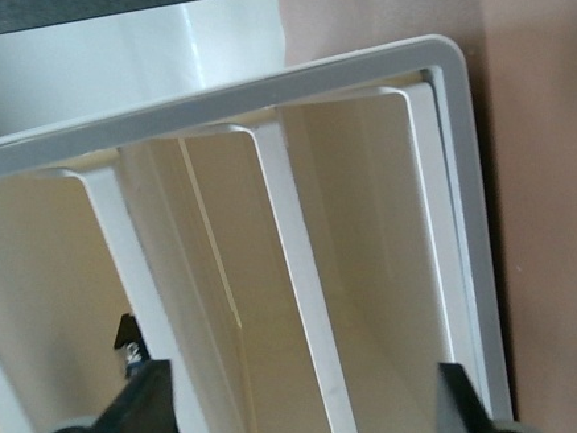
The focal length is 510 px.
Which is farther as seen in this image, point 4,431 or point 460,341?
point 460,341

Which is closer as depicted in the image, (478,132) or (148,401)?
(148,401)

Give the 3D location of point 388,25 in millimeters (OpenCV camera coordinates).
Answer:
(59, -113, 294)

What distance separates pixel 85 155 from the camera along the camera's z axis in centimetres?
20.6

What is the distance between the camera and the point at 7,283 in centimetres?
22.7

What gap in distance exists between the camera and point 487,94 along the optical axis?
20.8 centimetres

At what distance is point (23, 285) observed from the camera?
0.773 feet

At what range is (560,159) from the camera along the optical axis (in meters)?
0.171

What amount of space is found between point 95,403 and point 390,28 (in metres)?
0.257

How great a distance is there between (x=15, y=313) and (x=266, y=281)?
37.6 centimetres

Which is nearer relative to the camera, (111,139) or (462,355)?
(111,139)

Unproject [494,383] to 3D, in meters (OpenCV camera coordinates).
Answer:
(0.102, 0.083, 0.246)

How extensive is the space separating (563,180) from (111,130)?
16.8cm

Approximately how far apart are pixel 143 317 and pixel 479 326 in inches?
5.94

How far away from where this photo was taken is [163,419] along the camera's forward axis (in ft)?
0.501

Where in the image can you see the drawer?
(371,276)

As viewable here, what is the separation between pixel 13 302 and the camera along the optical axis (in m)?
0.228

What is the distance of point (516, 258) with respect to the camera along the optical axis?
0.219 metres
